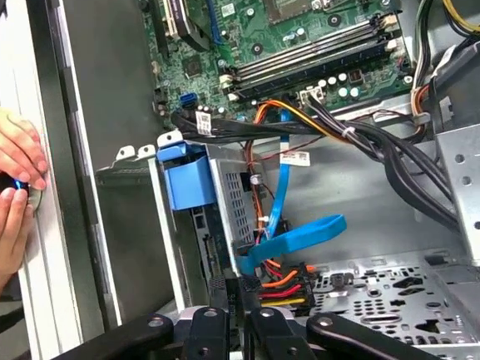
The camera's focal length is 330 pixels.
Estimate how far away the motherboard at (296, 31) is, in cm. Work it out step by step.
True size ~ 25.3 cm
Opposite edges: (148, 45), (398, 23)
Size in the image = sqrt((398 - 148)**2 + (45 - 23)**2) = 251 px
Depth = focal length * true size / size in the image = 330 * 25.3 / 251 = 33.3 cm
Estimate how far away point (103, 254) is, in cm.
21.2
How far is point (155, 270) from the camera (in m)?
0.285
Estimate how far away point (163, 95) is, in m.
0.360
